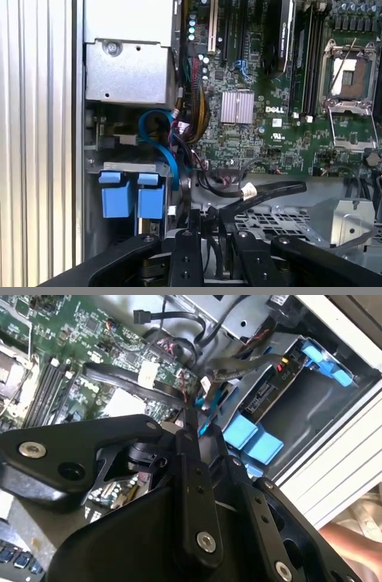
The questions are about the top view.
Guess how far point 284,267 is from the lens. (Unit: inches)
Approx. 4.1 inches
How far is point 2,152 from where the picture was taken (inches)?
Approx. 13.6 inches
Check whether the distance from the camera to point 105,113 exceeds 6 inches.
Yes
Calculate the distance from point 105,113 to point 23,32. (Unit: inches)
Approx. 9.2 inches
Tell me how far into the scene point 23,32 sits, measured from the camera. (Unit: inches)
Approx. 12.9 inches
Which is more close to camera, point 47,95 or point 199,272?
Point 199,272
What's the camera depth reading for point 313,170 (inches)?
Approx. 13.5 inches
